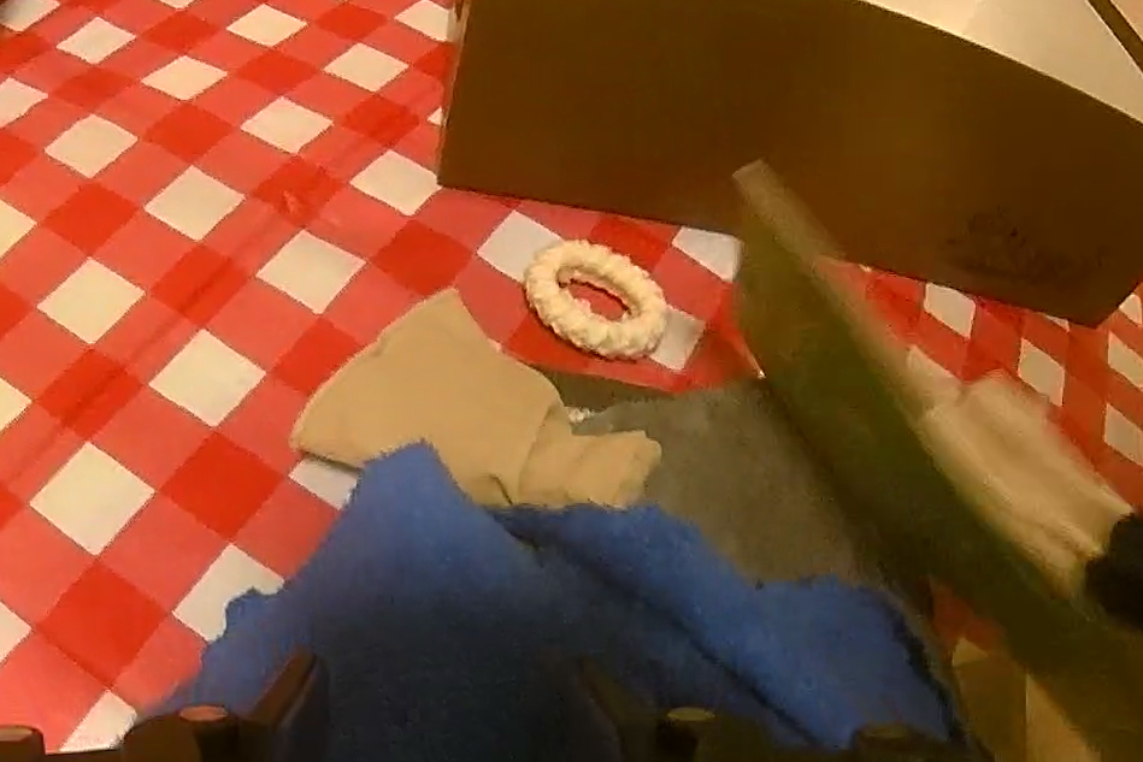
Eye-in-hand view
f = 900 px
After mirroring the image horizontally, which of the two has the larger x coordinate, the white scrunchie at 629,337 or the beige sock at 428,382? Format: JSON
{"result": "the beige sock"}
Filling the blank in 'the white scrunchie at 629,337 is to the ___ of the beige sock at 428,382', which word makes it false, right or left? Format: JSON
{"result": "left"}
